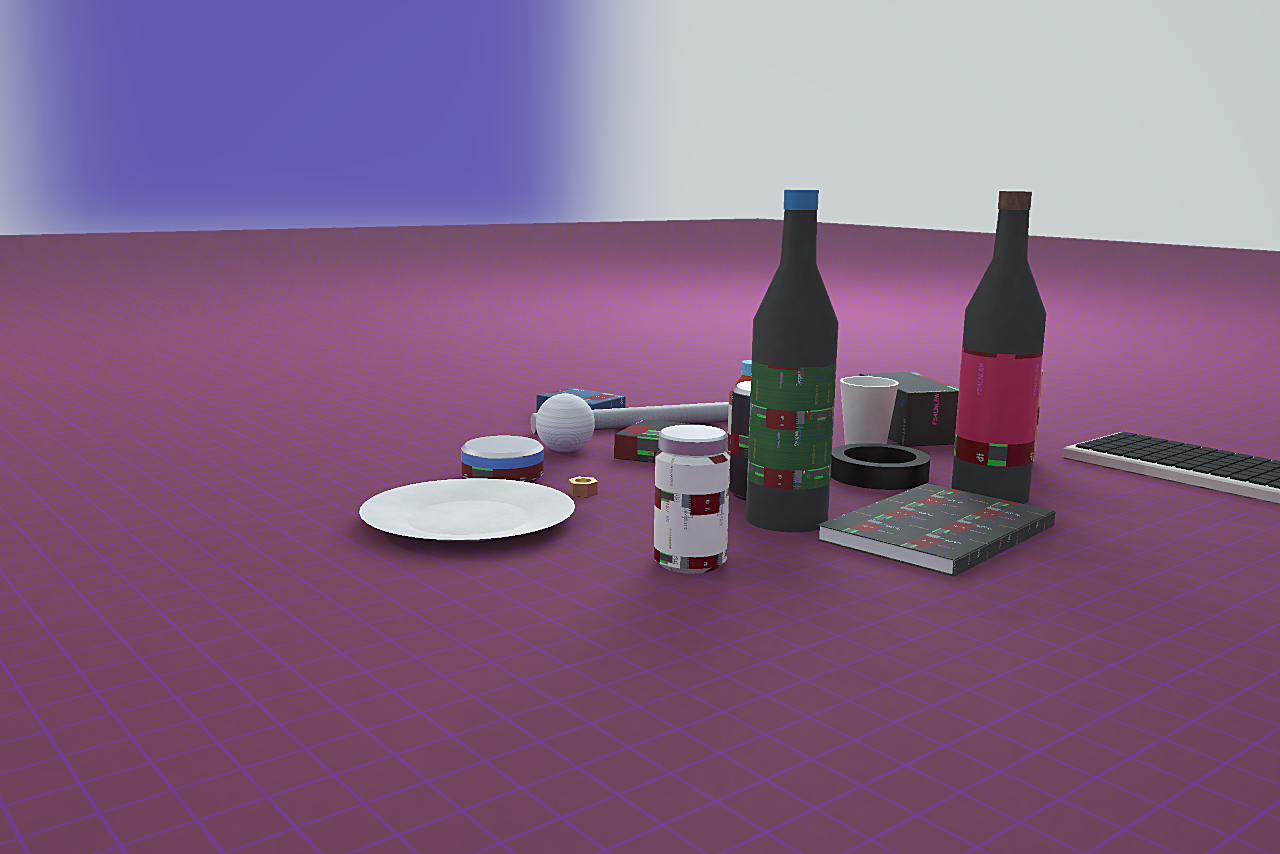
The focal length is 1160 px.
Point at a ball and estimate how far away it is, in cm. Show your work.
Pixel: (565, 423)
Edges: (536, 423), (594, 423)
Size in the image = 594 - 536 = 58 px
Real size: about 6.4 cm
Distance from the camera = focal length * real size / size in the image = 1160 * 6.4 / 58 = 128.0 cm
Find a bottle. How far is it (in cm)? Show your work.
Pixel: (792, 383)
Edges: (785, 531), (802, 189)
Size in the image = sqrt((802 - 785)^2 + (531 - 189)^2) = 342 px
Real size: about 30.1 cm
Distance from the camera = focal length * real size / size in the image = 1160 * 30.1 / 342 = 102.1 cm
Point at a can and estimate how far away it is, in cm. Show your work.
Pixel: (502, 458)
Edges: (461, 459), (542, 459)
Size in the image = 542 - 461 = 81 px
Real size: about 8.2 cm
Distance from the camera = focal length * real size / size in the image = 1160 * 8.2 / 81 = 117.4 cm
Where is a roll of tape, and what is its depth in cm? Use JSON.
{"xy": [880, 472], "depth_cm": 118.6}
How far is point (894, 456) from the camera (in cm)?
126.7
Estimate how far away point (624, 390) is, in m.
1.691
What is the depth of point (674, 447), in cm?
91.4
